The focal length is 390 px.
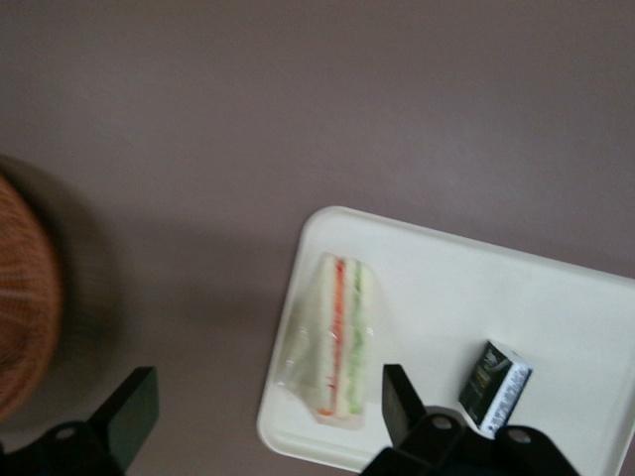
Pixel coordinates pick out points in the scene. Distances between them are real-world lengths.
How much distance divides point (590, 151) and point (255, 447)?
0.457 metres

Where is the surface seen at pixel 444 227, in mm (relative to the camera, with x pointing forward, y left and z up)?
(382, -123, 16)

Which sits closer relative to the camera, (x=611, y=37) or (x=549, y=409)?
(x=611, y=37)

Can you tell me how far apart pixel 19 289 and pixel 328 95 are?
36.2 cm

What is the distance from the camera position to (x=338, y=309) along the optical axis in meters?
0.391

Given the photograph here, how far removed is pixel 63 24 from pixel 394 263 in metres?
0.394

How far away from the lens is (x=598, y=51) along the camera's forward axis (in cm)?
36.3

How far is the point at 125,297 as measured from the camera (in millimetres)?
395

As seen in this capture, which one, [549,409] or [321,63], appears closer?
[321,63]

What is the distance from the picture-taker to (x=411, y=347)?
1.295ft

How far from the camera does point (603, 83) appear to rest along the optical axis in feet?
1.200

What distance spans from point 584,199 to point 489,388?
20.7 cm

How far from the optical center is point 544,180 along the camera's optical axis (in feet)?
1.233

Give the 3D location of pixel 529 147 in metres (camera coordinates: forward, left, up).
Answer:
(0.373, -0.204, 0.094)

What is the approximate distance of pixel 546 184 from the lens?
14.81 inches

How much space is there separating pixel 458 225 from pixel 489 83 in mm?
139

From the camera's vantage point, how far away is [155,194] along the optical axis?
0.383 m

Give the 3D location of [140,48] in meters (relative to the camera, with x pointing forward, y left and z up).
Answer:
(0.368, 0.173, 0.188)

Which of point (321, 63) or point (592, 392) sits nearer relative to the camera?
point (321, 63)

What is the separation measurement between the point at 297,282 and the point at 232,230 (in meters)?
0.083

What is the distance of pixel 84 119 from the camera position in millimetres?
376
